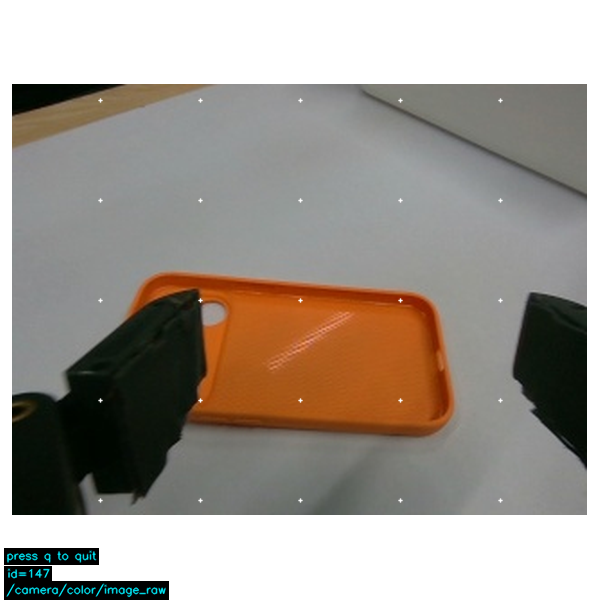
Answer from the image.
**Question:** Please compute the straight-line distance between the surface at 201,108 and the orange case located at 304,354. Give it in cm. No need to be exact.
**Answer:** 27

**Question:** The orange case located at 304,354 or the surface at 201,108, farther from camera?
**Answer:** surface at 201,108

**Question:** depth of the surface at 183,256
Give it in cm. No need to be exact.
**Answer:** 24

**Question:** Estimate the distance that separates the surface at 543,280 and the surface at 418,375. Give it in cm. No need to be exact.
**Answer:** 11

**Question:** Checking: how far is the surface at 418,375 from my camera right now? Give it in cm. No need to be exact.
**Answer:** 19

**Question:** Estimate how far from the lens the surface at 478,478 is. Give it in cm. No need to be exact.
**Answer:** 16

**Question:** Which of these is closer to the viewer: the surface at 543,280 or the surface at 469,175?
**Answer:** surface at 543,280

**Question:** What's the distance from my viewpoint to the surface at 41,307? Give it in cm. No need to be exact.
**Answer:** 21

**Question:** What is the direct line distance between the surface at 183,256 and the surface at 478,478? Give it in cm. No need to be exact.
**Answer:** 19

